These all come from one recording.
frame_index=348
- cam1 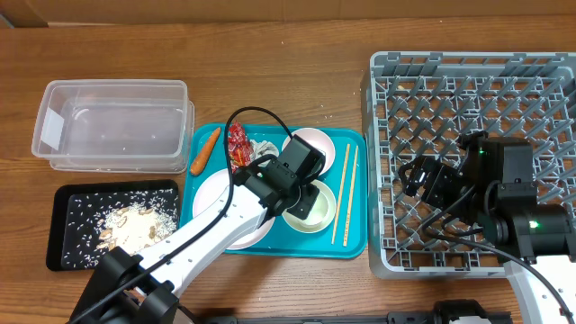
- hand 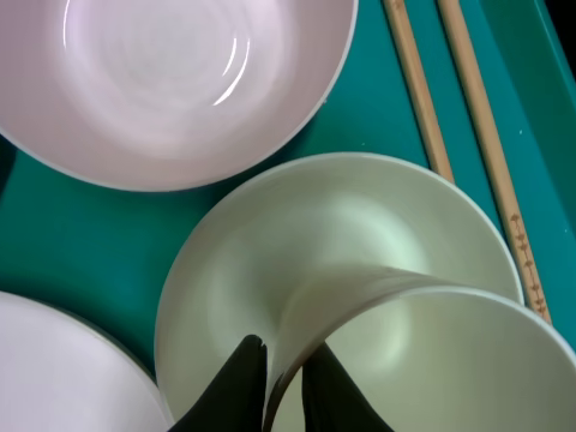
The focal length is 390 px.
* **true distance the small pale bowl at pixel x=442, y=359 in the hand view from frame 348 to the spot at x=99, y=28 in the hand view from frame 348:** 0.179 metres.
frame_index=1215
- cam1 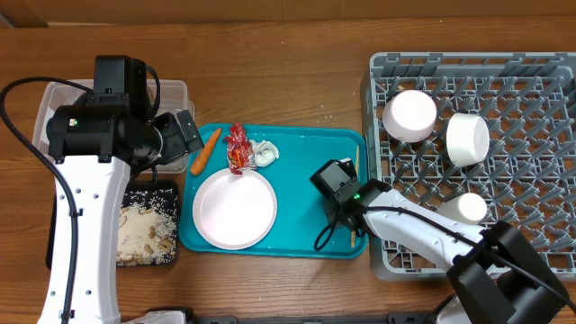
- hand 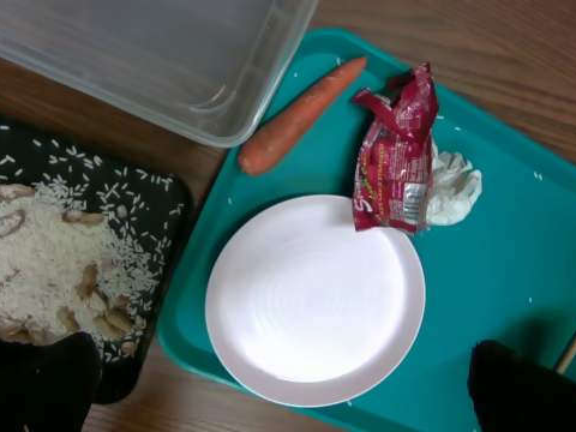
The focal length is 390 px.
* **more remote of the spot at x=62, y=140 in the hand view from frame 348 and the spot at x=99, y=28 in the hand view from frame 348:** The spot at x=99, y=28 in the hand view from frame 348.
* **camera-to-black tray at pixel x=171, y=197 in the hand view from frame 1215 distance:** 0.312 metres.
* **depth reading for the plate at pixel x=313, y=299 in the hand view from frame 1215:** 0.337 metres.
